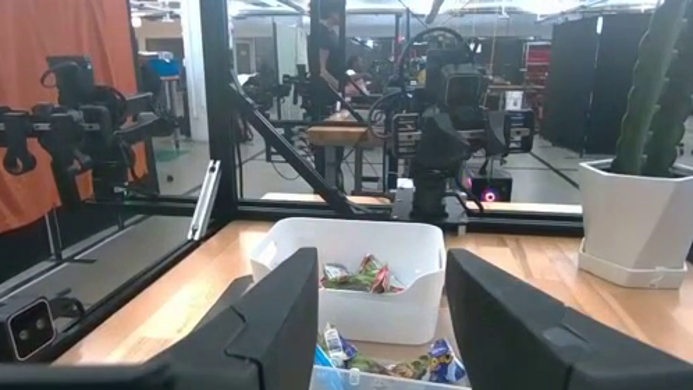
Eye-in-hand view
From the viewpoint of this photo, pixel (x=656, y=219) is 527 millimeters away.
Of pixel (x=548, y=10) and pixel (x=457, y=216), the one nearer the lens is pixel (x=457, y=216).
The estimated distance from pixel (x=98, y=332) to pixel (x=579, y=211) is 783 millimeters.
Measured in 3D, the distance from pixel (x=181, y=233) to pixel (x=457, y=216) is 489 millimeters.
Comparing pixel (x=98, y=332) with pixel (x=121, y=160), the nearer to the camera is pixel (x=98, y=332).
The camera is separated from pixel (x=181, y=233) by 804 millimeters.
From where the picture was taken, pixel (x=579, y=211) is about 815 millimeters away.
